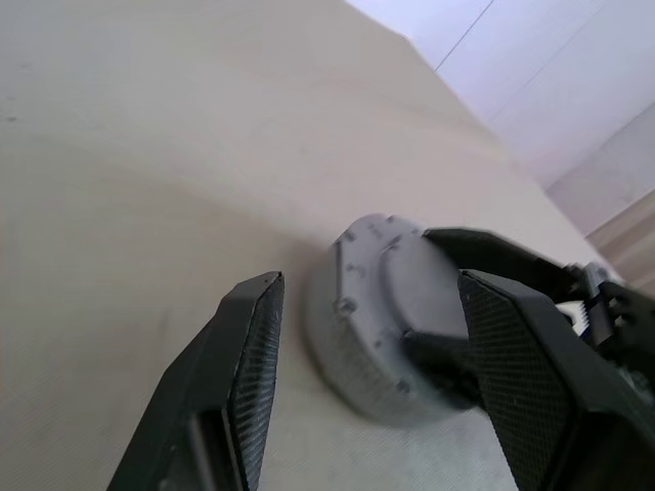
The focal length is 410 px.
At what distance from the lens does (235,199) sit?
19.5 cm

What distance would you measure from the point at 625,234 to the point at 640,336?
126.6 cm

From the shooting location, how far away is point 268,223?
0.199m

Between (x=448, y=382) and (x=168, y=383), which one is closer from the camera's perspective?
(x=168, y=383)

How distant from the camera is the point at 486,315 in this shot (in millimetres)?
89

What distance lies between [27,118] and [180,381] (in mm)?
149

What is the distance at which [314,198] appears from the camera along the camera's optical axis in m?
0.237

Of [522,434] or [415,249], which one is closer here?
[522,434]

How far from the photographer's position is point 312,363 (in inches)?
6.30

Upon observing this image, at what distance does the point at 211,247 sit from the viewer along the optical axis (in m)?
0.167

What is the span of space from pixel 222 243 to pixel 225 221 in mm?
15

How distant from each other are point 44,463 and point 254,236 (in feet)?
0.377

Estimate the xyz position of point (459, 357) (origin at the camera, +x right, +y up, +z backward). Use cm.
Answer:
(4.4, -3.5, -13.7)

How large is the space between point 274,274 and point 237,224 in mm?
89

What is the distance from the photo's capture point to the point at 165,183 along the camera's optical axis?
0.174m

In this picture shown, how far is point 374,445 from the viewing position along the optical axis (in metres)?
0.151

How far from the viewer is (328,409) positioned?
15.0cm

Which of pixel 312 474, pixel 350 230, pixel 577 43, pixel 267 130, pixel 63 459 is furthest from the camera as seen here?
pixel 577 43

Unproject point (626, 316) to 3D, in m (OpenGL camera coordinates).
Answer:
(0.117, -0.024, -0.157)

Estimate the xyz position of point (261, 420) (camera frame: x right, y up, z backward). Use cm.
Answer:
(-1.2, -3.0, -7.4)

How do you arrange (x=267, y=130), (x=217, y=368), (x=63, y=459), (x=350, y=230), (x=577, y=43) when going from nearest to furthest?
(x=217, y=368) < (x=63, y=459) < (x=350, y=230) < (x=267, y=130) < (x=577, y=43)

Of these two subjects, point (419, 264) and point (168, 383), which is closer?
point (168, 383)

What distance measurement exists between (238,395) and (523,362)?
4.9 centimetres
